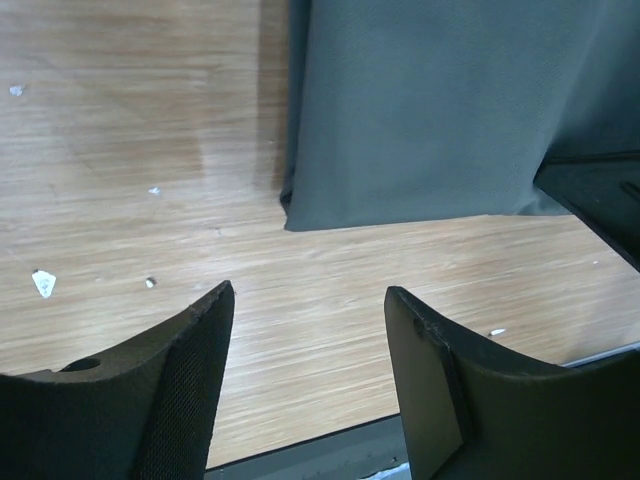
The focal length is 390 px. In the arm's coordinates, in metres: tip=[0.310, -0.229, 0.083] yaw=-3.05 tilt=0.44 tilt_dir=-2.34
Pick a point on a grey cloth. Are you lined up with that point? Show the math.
Grey cloth: at (430, 107)
Going straight down, the gripper lands at: (268, 208)
Error right in the picture ≈ 0.067 m
Error up in the picture ≈ 0.052 m
Picture right, in the arm's axes = (cos(yaw), sin(yaw)) = (cos(-3.05), sin(-3.05)) = (-0.996, -0.091)
Picture up, in the arm's axes = (-sin(yaw), cos(yaw)) = (0.091, -0.996)
Move = error right × picture right + error up × picture up = 0.067 × (-0.996, -0.091) + 0.052 × (0.091, -0.996) = (-0.062, -0.058) m
Goal = tip + move = (0.310, -0.229) + (-0.062, -0.058) = (0.248, -0.287) m
Length of the move = √((-0.062)² + (-0.058)²) = 0.085 m
Lined up (within 0.02 m)? 0.085 ≥ 0.02, so no
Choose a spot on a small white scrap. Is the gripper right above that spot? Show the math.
Small white scrap: at (43, 279)
Going straight down, the gripper lands at: (268, 208)
Error right in the picture ≈ -0.110 m
Error up in the picture ≈ -0.020 m
Picture right, in the arm's axes = (cos(yaw), sin(yaw)) = (cos(-3.05), sin(-3.05)) = (-0.996, -0.091)
Picture up, in the arm's axes = (-sin(yaw), cos(yaw)) = (0.091, -0.996)
Move = error right × picture right + error up × picture up = -0.110 × (-0.996, -0.091) + (-0.020) × (0.091, -0.996) = (0.108, 0.030) m
Goal = tip + move = (0.310, -0.229) + (0.108, 0.030) = (0.418, -0.199) m
Length of the move = √(0.108² + 0.030²) = 0.112 m
Lined up (within 0.02 m)? 0.112 ≥ 0.02, so no
